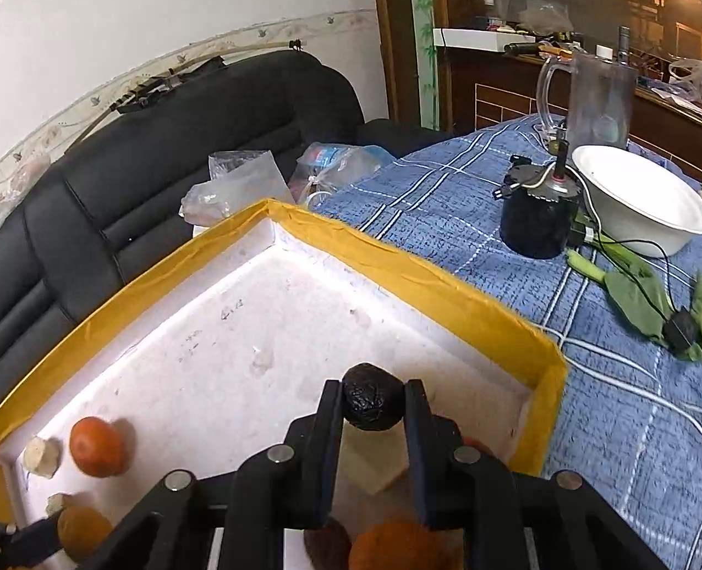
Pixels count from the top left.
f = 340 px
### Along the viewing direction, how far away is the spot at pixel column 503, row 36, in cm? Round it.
63 centimetres.

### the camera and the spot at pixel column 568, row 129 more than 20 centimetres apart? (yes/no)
Yes.

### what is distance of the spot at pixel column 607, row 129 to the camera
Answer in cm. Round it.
26 centimetres.

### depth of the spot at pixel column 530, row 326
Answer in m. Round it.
0.14 metres.

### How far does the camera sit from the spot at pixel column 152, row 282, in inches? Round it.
8 inches.

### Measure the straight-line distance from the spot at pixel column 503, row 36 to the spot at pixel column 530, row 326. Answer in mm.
873 millimetres.

